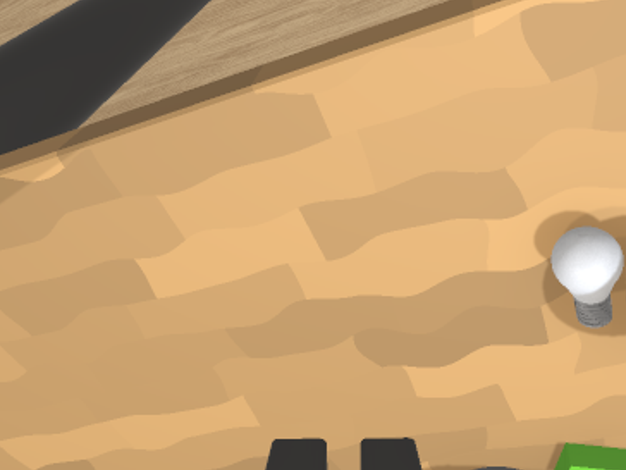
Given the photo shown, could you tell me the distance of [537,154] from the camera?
0.259 m

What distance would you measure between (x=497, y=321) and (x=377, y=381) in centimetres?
8.4

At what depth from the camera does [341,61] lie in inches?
9.76

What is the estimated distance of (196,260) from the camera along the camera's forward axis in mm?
323

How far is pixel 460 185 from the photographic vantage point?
0.274m

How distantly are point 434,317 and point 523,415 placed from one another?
0.320 feet

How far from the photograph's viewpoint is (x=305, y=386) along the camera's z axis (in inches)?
14.61

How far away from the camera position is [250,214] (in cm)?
30.0

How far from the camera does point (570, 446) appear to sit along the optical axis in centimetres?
36.8

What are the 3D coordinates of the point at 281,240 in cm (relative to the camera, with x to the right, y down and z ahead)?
(-1.6, 0.3, 30.7)

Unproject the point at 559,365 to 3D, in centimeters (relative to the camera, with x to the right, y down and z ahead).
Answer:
(13.9, 7.4, 33.3)

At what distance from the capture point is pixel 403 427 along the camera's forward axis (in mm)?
382
